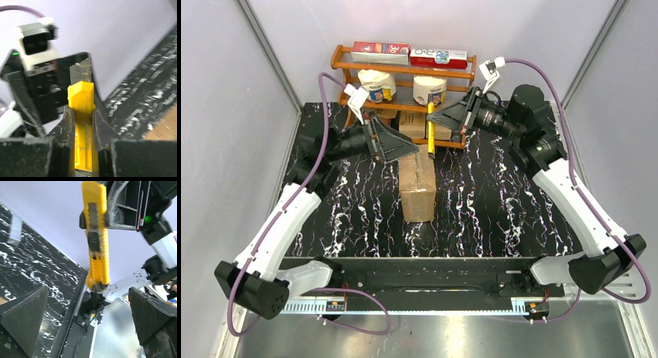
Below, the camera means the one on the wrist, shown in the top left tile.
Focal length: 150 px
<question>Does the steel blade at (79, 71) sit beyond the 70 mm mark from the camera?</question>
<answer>yep</answer>
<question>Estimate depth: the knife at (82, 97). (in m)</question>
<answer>0.128 m</answer>
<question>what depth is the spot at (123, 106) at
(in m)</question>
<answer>0.739 m</answer>
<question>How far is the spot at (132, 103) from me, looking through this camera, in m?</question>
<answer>0.703 m</answer>
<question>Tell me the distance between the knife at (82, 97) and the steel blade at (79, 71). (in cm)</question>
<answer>2.8 cm</answer>
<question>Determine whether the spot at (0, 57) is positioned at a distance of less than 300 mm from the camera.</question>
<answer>nope</answer>
